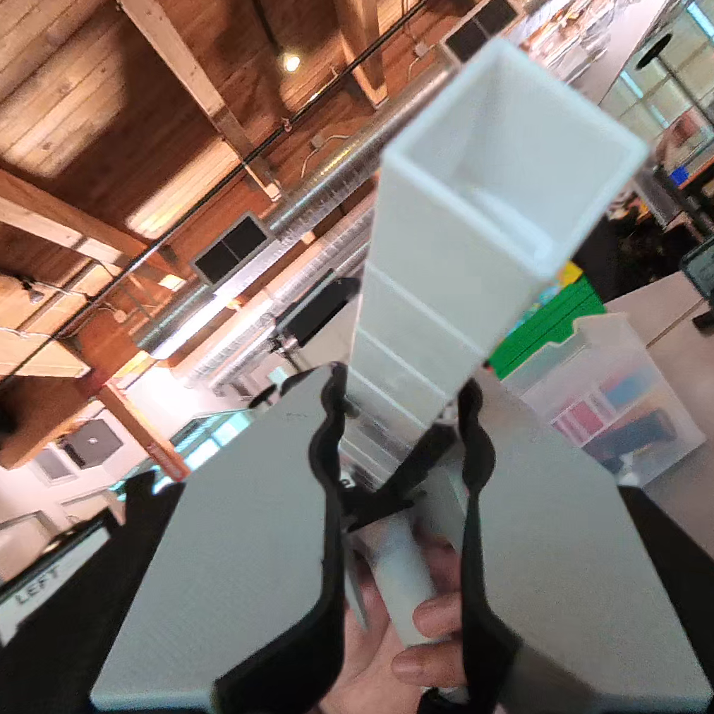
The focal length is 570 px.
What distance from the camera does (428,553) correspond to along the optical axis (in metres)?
0.27

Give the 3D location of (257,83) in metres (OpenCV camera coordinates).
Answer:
(-0.714, -2.002, 4.652)

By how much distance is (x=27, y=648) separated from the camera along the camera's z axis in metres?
0.07

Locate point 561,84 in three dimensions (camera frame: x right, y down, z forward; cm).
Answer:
(2.5, -3.2, 7.1)

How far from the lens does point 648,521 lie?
0.266 feet

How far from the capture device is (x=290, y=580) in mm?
74

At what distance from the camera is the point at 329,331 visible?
3459mm

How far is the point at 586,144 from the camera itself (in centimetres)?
7.2

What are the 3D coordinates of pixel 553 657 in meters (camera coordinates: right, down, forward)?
(0.023, 0.036, 0.061)

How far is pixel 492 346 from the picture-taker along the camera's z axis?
0.277 feet

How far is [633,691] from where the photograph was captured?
0.06 m

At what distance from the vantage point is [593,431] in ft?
1.21
